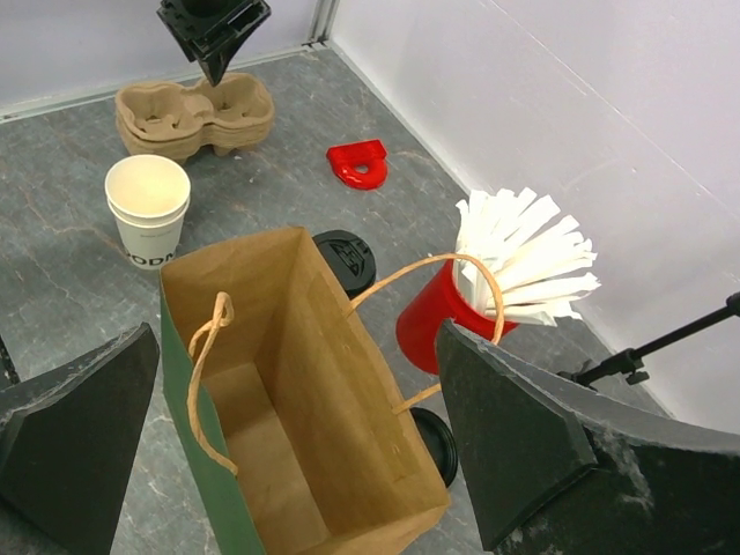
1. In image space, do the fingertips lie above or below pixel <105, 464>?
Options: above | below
above
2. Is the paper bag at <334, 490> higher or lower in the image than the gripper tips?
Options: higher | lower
lower
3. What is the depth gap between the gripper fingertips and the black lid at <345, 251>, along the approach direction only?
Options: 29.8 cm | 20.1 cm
29.8 cm
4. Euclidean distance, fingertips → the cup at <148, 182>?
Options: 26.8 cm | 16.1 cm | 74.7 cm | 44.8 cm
44.8 cm
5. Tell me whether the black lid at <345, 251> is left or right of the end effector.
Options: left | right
right
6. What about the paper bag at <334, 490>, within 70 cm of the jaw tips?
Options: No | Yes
Yes
